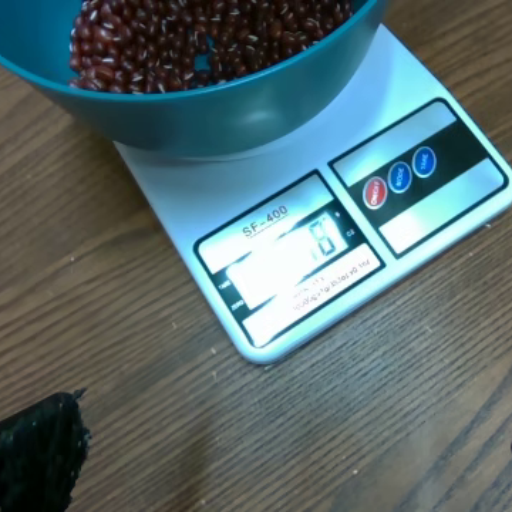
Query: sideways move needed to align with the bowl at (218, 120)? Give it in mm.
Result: Left 29 millimeters
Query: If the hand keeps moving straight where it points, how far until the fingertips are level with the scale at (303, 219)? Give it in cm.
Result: ~12.5 centimeters
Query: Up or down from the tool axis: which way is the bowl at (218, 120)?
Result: Up
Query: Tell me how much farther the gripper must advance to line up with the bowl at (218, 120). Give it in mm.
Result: ~86 millimeters
